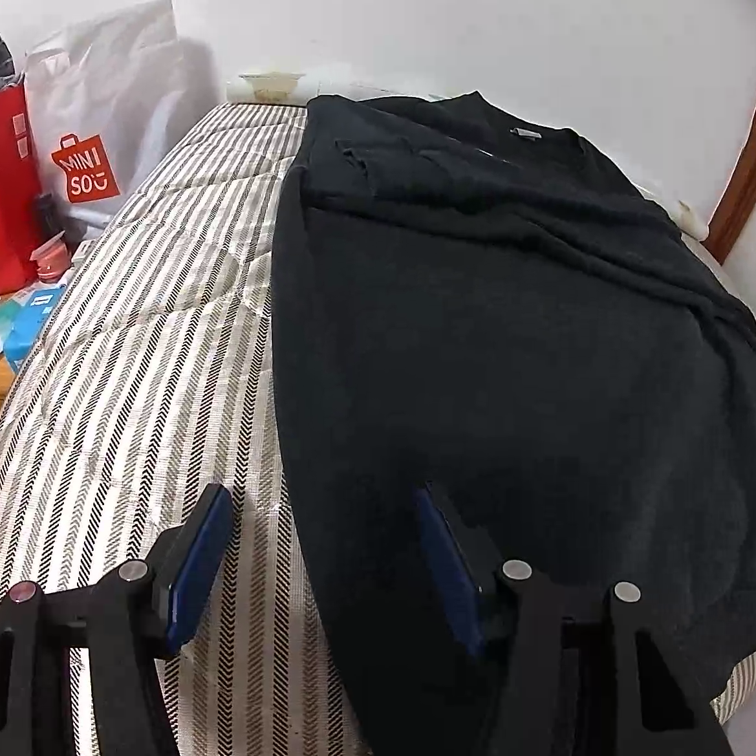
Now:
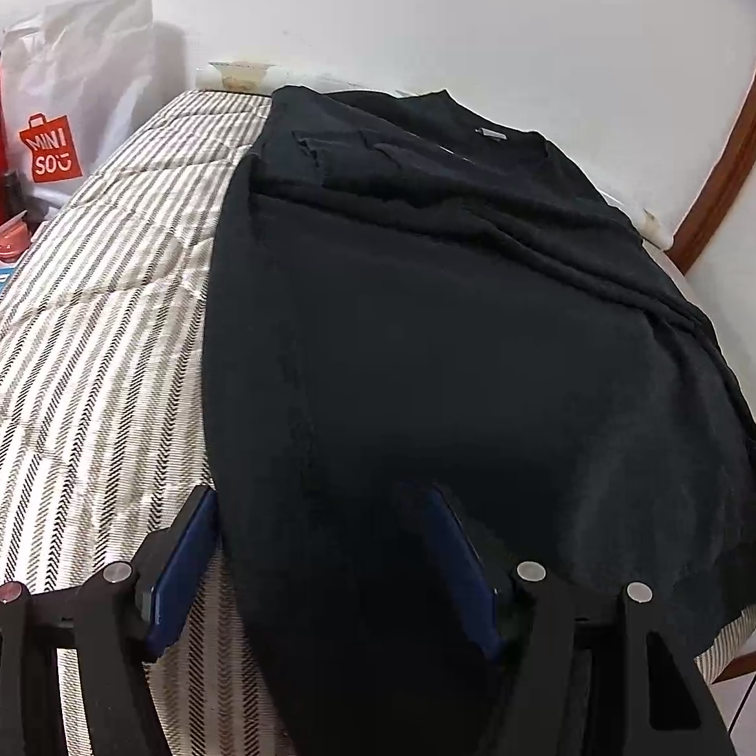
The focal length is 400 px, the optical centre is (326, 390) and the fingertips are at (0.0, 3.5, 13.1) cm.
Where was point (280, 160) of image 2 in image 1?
[327, 172]
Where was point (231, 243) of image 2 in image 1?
[287, 258]
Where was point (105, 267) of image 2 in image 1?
[160, 286]
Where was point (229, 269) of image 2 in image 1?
[289, 285]
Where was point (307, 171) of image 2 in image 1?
[356, 181]
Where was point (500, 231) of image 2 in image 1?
[548, 235]
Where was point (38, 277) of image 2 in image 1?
[90, 299]
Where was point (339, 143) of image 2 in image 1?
[383, 151]
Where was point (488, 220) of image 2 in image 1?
[536, 223]
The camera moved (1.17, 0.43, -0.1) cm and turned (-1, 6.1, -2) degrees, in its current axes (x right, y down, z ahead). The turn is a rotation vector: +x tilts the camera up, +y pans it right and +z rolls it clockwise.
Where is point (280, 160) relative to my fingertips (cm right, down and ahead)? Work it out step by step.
Same point in image 1: (327, 172)
Lens distortion: too large to triangulate
Depth by eye ≈ 23.3 cm
Right of the camera ≈ -3.1 cm
Down from the camera ≈ -15.3 cm
Offset = (right, down, depth) − fingertips = (-3.1, -15.3, 23.3) − (0.0, 3.5, 13.1) = (-3.1, -18.8, 10.2) cm
Between the fingers? no
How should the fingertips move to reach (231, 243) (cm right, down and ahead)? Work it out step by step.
Same point in image 1: (287, 258)
Lens distortion: too large to triangulate
Depth by eye ≈ 16.9 cm
Right of the camera ≈ -4.3 cm
Down from the camera ≈ -6.7 cm
Offset = (right, down, depth) − fingertips = (-4.3, -6.7, 16.9) − (0.0, 3.5, 13.1) = (-4.3, -10.2, 3.8) cm
Between the fingers? no
